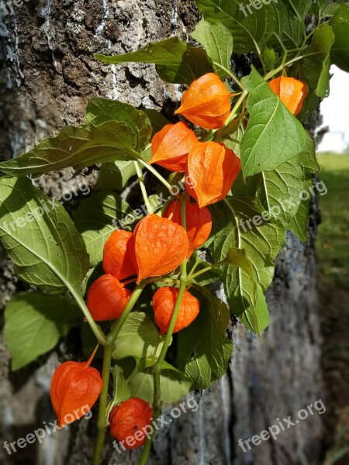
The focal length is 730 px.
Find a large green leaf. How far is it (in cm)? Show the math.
Position in the image: (257, 250)
Endpoints: (240, 199), (256, 332)
Apparent span = √((256 − 240)² + (332 − 199)²) = 134 px
Actual span ≈ 11.1 cm
Distance from the camera = focal length × actual span ÷ apparent span = 730 × 11.1 ÷ 134 = 60.5 cm
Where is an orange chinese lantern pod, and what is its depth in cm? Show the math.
Position in the image: (74, 390)
Endpoints: (60, 426), (93, 353)
Apparent span = √((93 − 60)² + (426 − 353)²) = 80 px
Actual span ≈ 6.0 cm
Distance from the camera = focal length × actual span ÷ apparent span = 730 × 6.0 ÷ 80 = 54.8 cm
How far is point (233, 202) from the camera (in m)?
0.607
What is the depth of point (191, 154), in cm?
53.3
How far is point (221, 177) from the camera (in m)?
0.534
